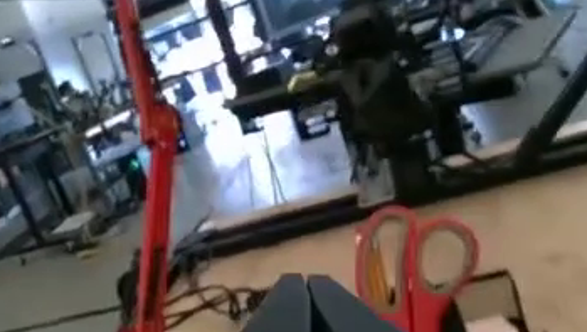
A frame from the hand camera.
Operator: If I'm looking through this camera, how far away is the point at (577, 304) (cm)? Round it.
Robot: About 46 centimetres from the camera.
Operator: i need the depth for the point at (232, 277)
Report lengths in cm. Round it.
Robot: Approximately 73 centimetres.
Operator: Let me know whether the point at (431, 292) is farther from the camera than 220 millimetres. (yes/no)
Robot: yes
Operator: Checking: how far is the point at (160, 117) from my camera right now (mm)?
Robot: Looks like 530 millimetres.
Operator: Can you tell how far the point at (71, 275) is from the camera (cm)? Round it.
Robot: About 367 centimetres.
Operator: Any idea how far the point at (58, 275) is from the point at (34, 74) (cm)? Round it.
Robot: Just about 196 centimetres.
